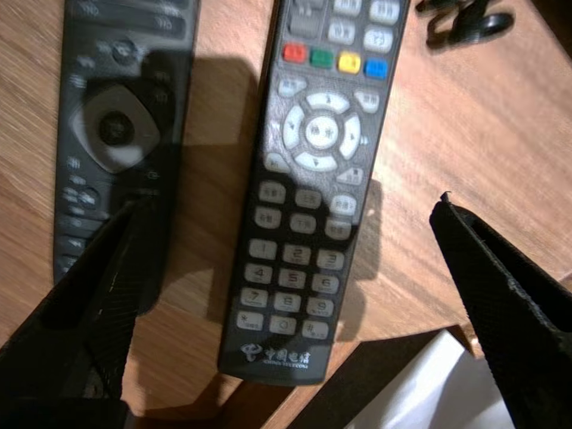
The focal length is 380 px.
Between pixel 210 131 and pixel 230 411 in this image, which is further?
pixel 230 411

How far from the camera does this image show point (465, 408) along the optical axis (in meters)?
0.475

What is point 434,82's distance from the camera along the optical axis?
6.57 inches

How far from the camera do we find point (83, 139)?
0.449 ft

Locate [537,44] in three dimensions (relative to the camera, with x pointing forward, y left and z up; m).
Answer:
(0.165, -0.102, 0.069)

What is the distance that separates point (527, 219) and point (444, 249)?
0.098 meters

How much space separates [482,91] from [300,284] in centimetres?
11.1

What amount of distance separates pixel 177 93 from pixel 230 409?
249mm

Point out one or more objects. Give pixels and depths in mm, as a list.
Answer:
- plainer remote (117, 125): 137 mm

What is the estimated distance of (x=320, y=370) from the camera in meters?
0.170

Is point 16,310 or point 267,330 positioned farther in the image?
point 16,310

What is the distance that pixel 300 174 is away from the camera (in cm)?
15.2

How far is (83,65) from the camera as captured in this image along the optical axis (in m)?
0.132

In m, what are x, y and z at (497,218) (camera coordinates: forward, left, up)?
(0.184, -0.096, -0.002)

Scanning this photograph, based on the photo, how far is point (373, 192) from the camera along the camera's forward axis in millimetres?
175

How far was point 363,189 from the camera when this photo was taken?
6.17 inches

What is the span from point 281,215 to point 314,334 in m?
0.054

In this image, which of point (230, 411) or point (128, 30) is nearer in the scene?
point (128, 30)
